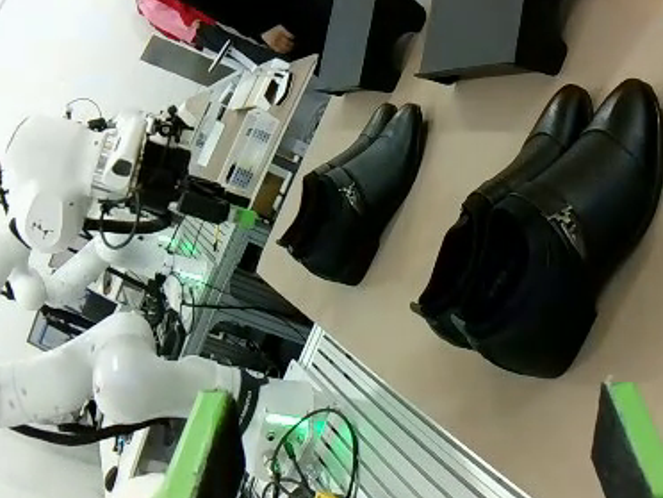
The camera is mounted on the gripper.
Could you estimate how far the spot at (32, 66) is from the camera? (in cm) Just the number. 465.2
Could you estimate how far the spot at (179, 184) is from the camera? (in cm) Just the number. 82.0
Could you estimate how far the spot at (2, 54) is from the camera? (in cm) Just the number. 453.5
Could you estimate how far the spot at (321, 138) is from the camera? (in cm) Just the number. 124.0
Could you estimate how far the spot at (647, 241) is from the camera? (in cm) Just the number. 47.4
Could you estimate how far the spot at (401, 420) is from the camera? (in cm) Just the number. 92.5
